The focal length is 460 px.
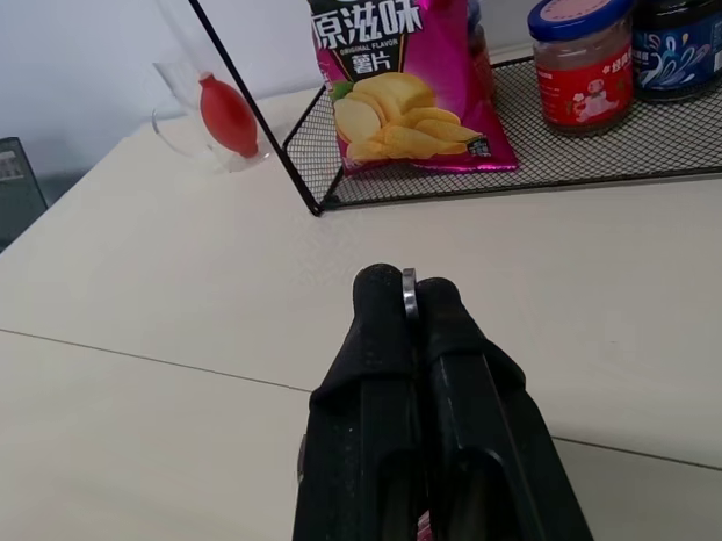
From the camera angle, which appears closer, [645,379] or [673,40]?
[645,379]

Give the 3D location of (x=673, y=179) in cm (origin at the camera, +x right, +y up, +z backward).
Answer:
(17.7, 5.1, -25.7)

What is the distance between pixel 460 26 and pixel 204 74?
10.56 inches

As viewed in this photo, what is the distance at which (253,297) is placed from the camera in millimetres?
326

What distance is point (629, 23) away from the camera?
0.266 metres

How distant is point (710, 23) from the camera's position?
0.848 feet

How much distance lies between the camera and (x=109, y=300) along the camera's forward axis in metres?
0.397

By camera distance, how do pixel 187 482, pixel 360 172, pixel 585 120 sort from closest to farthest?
pixel 187 482 < pixel 585 120 < pixel 360 172

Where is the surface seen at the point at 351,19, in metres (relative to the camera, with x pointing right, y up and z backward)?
(-0.006, 0.145, -0.261)

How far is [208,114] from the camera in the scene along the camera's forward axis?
44.1cm

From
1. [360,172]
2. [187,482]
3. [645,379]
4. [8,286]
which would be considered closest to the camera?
[645,379]

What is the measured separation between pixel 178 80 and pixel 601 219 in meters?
0.375

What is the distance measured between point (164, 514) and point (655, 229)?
295mm

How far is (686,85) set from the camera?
0.934ft

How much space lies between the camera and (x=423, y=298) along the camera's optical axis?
88 mm

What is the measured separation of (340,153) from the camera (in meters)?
0.357

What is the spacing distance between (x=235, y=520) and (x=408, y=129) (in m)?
0.244

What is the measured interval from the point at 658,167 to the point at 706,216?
4.3cm

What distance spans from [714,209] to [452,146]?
5.92 inches

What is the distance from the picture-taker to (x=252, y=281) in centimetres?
34.0

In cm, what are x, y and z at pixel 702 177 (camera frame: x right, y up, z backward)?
(18.8, 5.2, -25.1)

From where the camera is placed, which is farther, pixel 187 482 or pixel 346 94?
pixel 346 94

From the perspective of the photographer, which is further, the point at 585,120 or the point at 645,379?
the point at 585,120
